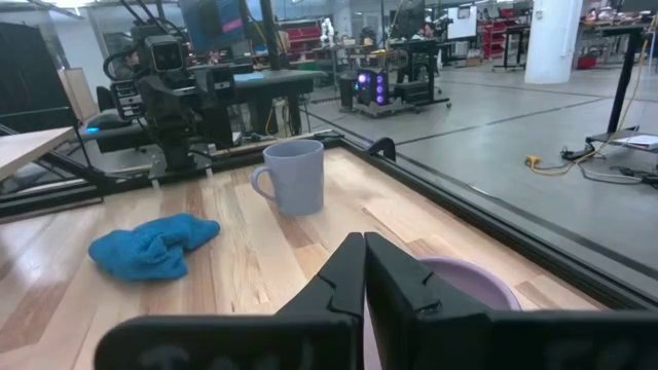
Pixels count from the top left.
The separation between the fingertips and the grey-blue mug seen at [300, 184] measures 375 mm.
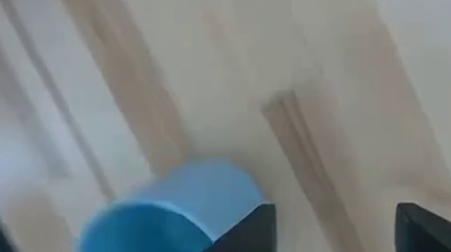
The separation between the fingertips and the bright light blue mug seen at [154, 229] measures 194 mm.
